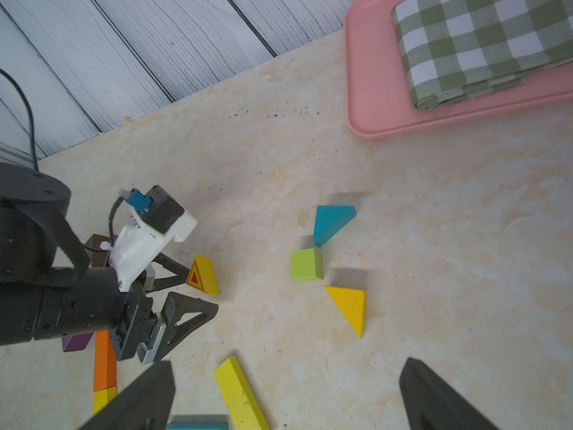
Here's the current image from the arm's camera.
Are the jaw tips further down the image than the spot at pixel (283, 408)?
No
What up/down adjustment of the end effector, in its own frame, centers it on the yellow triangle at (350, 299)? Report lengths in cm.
Down by 7.4 cm
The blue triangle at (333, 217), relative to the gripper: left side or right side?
Right
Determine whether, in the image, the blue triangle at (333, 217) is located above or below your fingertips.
Above
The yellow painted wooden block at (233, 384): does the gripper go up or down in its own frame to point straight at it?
Down
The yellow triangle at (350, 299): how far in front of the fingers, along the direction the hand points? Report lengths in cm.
Approx. 11.9 cm
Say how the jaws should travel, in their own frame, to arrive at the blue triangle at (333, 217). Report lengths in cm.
Right by 4.6 cm, down by 2.0 cm and forward by 17.9 cm
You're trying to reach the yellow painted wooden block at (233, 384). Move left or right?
Left
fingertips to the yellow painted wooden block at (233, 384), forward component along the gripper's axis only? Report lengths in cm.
Approx. 10.8 cm
